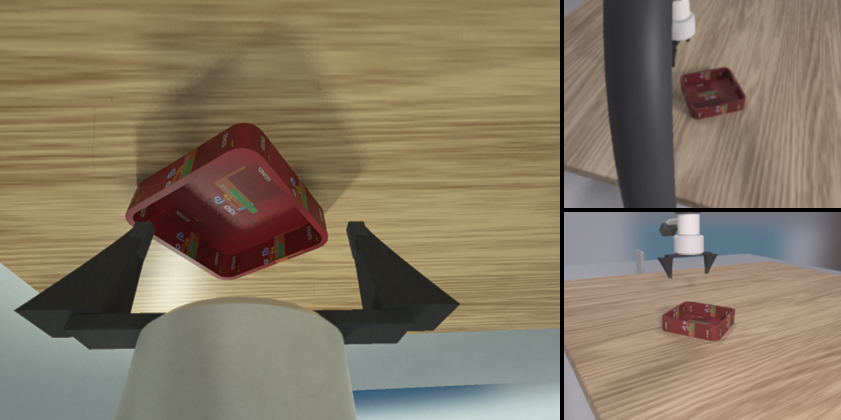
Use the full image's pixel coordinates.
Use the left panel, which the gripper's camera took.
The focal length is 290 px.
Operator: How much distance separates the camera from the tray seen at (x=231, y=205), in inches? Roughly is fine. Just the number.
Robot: 11
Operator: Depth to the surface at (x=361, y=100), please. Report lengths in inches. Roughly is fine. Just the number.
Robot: 8
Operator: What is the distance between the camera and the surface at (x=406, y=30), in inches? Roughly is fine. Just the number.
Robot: 7
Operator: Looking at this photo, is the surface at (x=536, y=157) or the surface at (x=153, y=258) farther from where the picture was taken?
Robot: surface at (x=153, y=258)
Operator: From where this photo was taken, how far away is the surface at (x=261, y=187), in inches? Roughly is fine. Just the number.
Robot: 10
